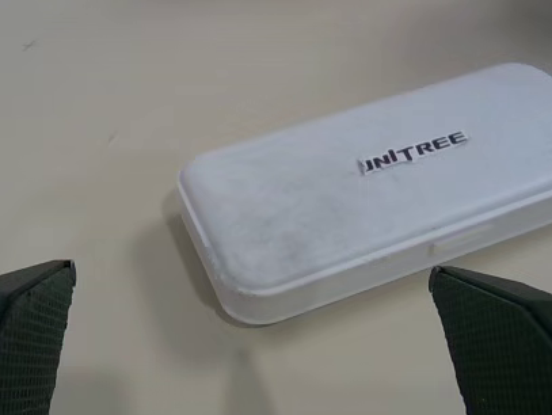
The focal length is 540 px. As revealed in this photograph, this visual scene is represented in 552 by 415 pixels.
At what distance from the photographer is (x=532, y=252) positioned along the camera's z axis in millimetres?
212

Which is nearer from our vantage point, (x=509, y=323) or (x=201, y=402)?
(x=509, y=323)

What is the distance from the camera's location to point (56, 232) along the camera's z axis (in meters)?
0.22

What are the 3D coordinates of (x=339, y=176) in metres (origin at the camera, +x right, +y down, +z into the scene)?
(0.022, -0.011, 0.195)

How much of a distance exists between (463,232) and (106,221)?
141 millimetres

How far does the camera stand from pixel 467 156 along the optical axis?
20.3 centimetres

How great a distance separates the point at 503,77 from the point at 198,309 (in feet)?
0.52

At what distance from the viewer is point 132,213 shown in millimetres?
229

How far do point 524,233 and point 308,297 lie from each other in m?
0.10

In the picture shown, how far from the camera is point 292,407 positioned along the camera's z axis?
6.78 inches

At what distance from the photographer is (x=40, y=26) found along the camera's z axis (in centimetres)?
35.5

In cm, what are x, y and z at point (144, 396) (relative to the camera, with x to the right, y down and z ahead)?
(-4.4, 6.4, 17.3)

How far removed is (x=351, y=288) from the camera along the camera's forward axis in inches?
7.27

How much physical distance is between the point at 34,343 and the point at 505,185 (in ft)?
0.55

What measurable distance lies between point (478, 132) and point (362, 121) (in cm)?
4.3

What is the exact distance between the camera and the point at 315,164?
0.655 feet

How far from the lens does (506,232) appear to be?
0.668 feet

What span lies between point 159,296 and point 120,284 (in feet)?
0.06

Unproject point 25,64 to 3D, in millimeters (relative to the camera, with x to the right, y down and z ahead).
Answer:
(-155, -89, 322)
